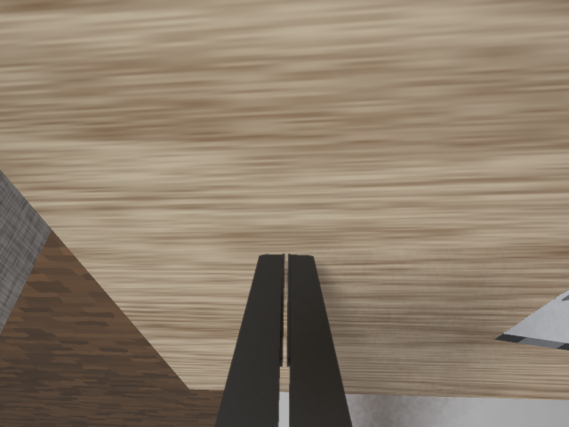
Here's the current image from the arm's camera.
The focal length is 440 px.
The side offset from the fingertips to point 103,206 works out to 6 centimetres to the left.
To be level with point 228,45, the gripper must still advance 1 centimetre.
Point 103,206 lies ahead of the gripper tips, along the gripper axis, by 1 centimetre.
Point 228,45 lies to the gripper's left.
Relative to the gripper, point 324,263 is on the right.
